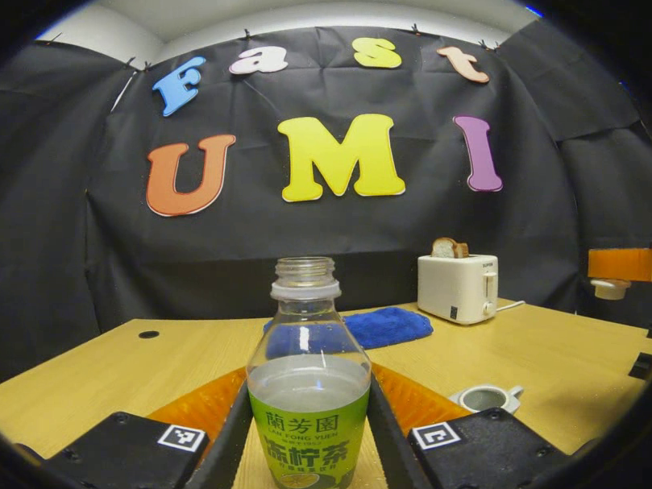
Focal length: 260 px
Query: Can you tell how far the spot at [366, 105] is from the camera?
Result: 67.1cm
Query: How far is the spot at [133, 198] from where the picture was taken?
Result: 60.1cm
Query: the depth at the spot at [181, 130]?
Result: 64.8cm
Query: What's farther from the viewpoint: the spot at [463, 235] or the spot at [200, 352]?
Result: the spot at [463, 235]
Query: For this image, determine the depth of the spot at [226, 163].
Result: 63.8cm
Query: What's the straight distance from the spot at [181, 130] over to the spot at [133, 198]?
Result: 29.1cm
